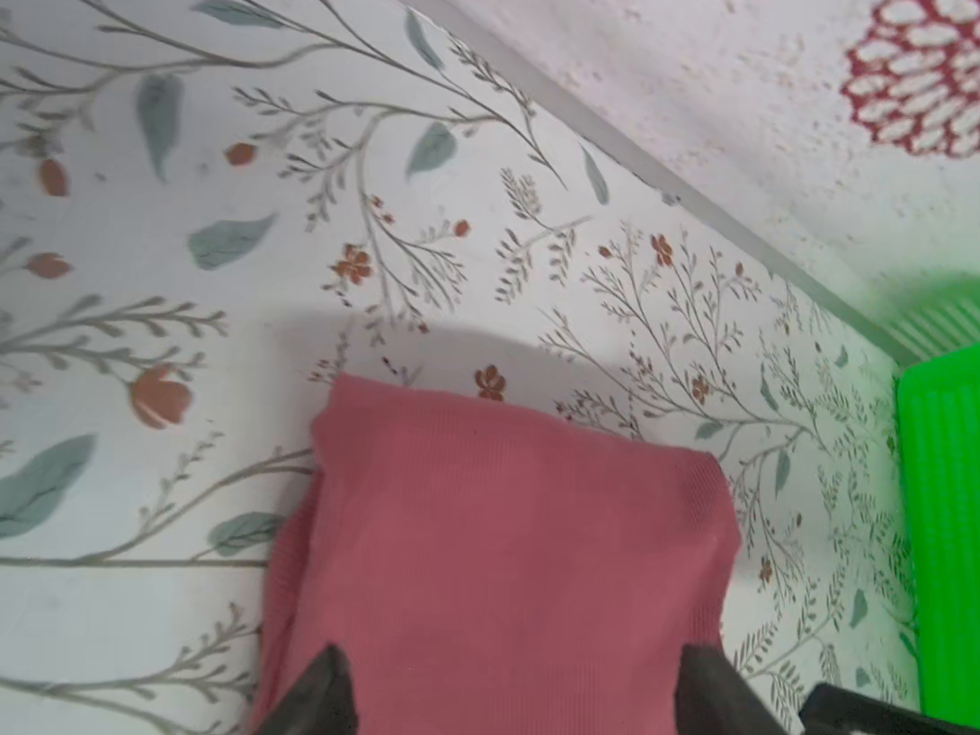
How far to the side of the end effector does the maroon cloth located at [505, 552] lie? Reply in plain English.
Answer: The sideways correction needed to align the end effector with the maroon cloth located at [505, 552] is 1.0cm to the left.
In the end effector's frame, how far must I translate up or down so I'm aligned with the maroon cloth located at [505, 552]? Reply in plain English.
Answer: The up/down offset of the maroon cloth located at [505, 552] from the tool axis, in the gripper frame, is 6.2cm down.
